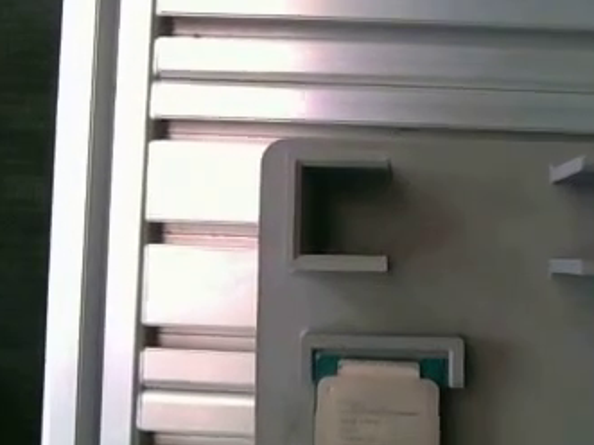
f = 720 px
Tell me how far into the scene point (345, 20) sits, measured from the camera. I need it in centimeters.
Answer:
27.3
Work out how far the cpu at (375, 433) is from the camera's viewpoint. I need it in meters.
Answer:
0.244
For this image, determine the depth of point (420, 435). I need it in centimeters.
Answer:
24.3
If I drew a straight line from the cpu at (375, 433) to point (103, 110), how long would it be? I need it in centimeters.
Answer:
16.0
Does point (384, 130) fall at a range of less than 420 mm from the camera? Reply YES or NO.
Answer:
YES
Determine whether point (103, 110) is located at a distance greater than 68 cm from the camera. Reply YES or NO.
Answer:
NO
